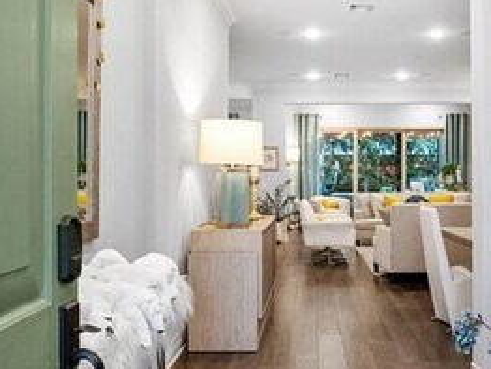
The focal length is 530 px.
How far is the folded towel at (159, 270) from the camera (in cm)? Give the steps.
Edge pixels: (134, 268), (178, 268)
Actual size ≈ 16.3 cm
Size in pixels = 178 - 134 = 44 px
Depth = focal length · actual size / size in pixels = 530 · 16.3 / 44 = 196.3 cm
